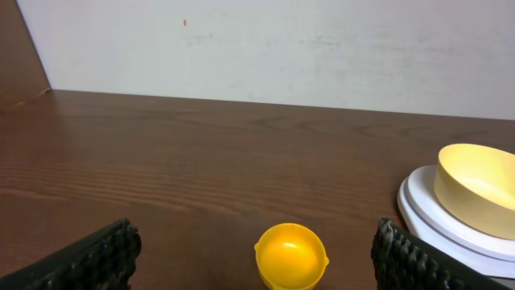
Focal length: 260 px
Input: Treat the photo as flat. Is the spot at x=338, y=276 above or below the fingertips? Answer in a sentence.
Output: The spot at x=338, y=276 appears below the fingertips in the photo.
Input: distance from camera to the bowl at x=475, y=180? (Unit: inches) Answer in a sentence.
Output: I'd estimate 12.6 inches.
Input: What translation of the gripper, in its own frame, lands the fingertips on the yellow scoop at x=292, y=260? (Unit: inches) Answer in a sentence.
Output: I'd say 1.3 inches right, 5.7 inches down and 4.4 inches forward.
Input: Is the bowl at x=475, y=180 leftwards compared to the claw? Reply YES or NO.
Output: NO
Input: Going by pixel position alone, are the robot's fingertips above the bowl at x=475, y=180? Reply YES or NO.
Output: NO.
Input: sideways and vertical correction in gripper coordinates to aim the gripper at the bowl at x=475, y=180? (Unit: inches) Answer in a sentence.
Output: The in-plane displacement from the gripper axis to the bowl at x=475, y=180 amounts to 10.6 inches right and 4.2 inches down.
